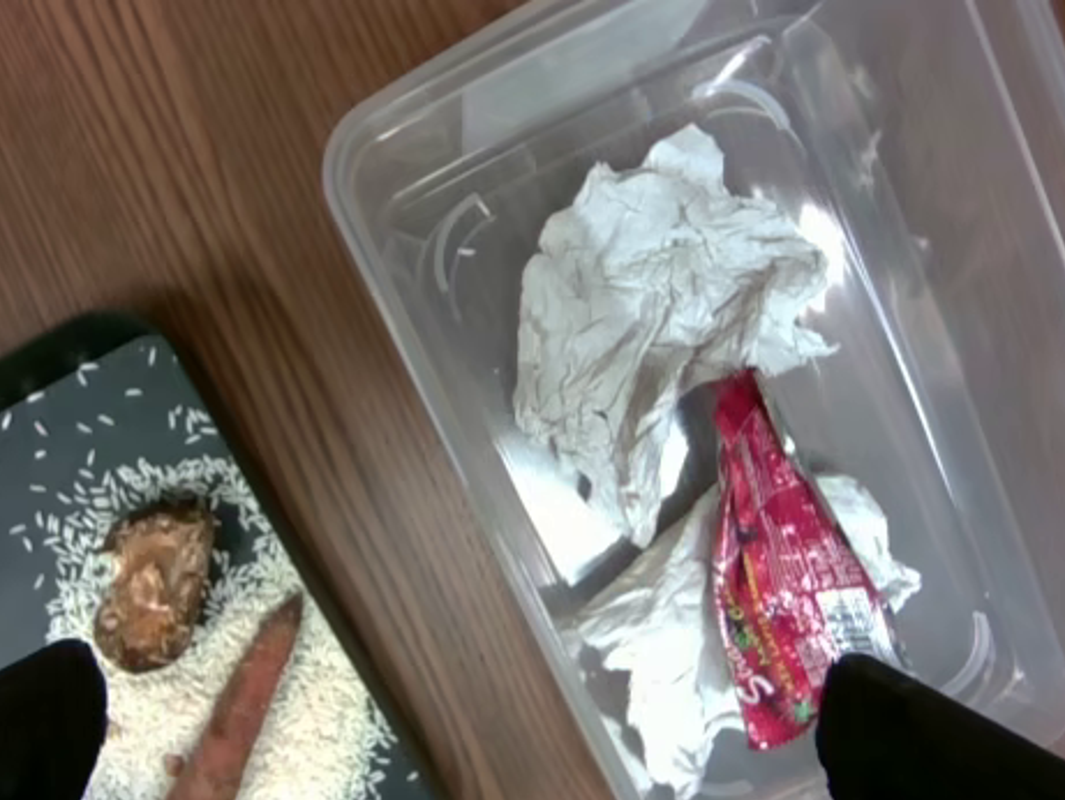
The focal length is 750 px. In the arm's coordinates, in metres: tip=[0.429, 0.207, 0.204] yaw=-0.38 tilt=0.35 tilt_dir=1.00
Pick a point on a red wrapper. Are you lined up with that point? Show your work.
Red wrapper: pixel (802, 611)
Where the gripper would land: (427, 442)
Offset right in the image ≈ 0.136 m
Offset up in the image ≈ -0.055 m
Image right, in the arm's axes = (cos(yaw), sin(yaw)) = (cos(-0.38), sin(-0.38)) = (0.929, -0.371)
Image up, in the arm's axes = (-sin(yaw), cos(yaw)) = (0.371, 0.929)
Move = offset right × image right + offset up × image up = 0.136 × (0.929, -0.371) + (-0.055) × (0.371, 0.929) = (0.106, -0.102) m
Goal = tip + move = (0.429, 0.207) + (0.106, -0.102) = (0.535, 0.105) m
Length of the move = √(0.106² + (-0.102)²) = 0.147 m
Lined up (within 0.02 m)? 0.147 ≥ 0.02, so no
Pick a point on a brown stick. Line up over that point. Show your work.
Brown stick: pixel (202, 794)
Where the gripper would land: (427, 442)
Offset right in the image ≈ -0.087 m
Offset up in the image ≈ -0.133 m
Image right, in the arm's axes = (cos(yaw), sin(yaw)) = (cos(-0.38), sin(-0.38)) = (0.929, -0.371)
Image up, in the arm's axes = (-sin(yaw), cos(yaw)) = (0.371, 0.929)
Move = offset right × image right + offset up × image up = -0.087 × (0.929, -0.371) + (-0.133) × (0.371, 0.929) = (-0.130, -0.091) m
Goal = tip + move = (0.429, 0.207) + (-0.130, -0.091) = (0.299, 0.116) m
Length of the move = √((-0.130)² + (-0.091)²) = 0.159 m
Lined up before the move (within 0.02 m)? 0.159 ≥ 0.02, so no
